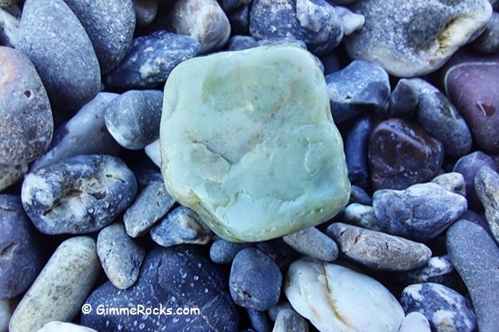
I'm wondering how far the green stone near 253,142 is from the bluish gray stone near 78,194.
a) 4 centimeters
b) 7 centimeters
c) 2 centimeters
b
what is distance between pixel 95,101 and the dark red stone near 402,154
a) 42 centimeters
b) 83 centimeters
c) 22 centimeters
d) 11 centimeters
d
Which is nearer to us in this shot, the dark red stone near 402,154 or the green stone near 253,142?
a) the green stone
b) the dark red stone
a
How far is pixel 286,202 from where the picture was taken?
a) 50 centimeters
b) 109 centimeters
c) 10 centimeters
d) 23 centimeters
d
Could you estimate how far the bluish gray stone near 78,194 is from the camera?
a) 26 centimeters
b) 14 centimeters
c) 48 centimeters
a
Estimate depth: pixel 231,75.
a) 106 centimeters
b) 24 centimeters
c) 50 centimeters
b
